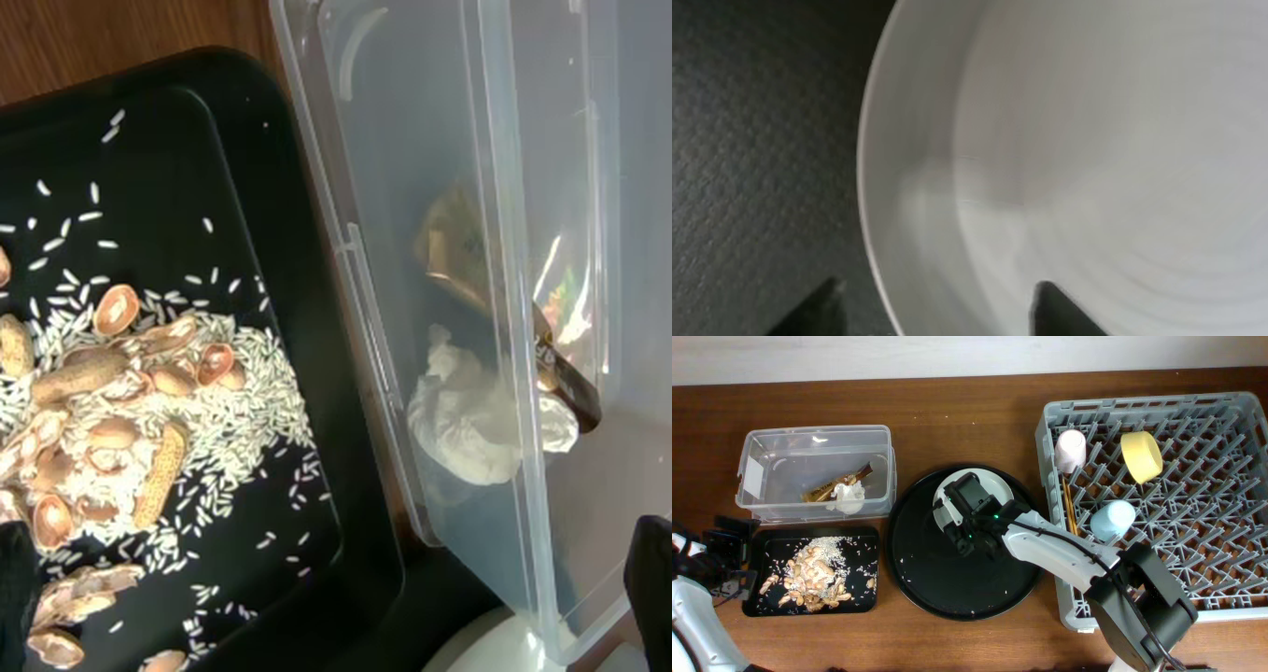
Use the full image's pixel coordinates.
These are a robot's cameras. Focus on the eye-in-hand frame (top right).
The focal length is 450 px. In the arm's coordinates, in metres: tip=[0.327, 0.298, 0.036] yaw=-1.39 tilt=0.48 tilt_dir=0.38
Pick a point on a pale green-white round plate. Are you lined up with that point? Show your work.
Pale green-white round plate: at (1143, 139)
Going straight down, the gripper lands at: (944, 261)
Gap right in the picture ≈ 0.056 m
Gap up in the picture ≈ 0.035 m
Picture right, in the arm's axes = (cos(yaw), sin(yaw)) = (cos(-1.39), sin(-1.39)) = (0.180, -0.984)
Picture up, in the arm's axes = (-sin(yaw), cos(yaw)) = (0.984, 0.180)
Move = gap right * picture right + gap up * picture up = 0.056 * (0.180, -0.984) + 0.035 * (0.984, 0.180) = (0.045, -0.049) m
New position = tip + move = (0.327, 0.298) + (0.045, -0.049) = (0.372, 0.249) m
Length of the move = sqrt(0.045^2 + (-0.049)^2) = 0.067 m
Lined up (within 0.02 m)? 0.067 >= 0.02, so no
